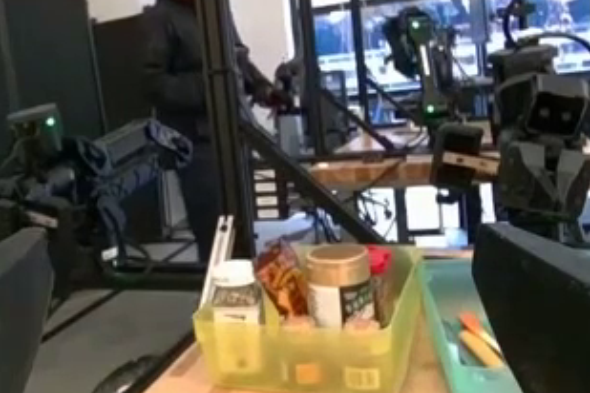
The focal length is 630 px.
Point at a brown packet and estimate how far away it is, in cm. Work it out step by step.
Location: (281, 275)
Endpoints: (267, 248), (302, 316)
Size in the image = √((302 − 267)² + (316 − 248)²) = 76 px
Real size ≈ 7.8 cm
Distance = focal length × real size ÷ size in the image = 630 × 7.8 ÷ 76 = 64.7 cm
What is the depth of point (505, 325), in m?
0.098
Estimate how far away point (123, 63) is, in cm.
362.5
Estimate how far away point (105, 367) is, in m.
2.641
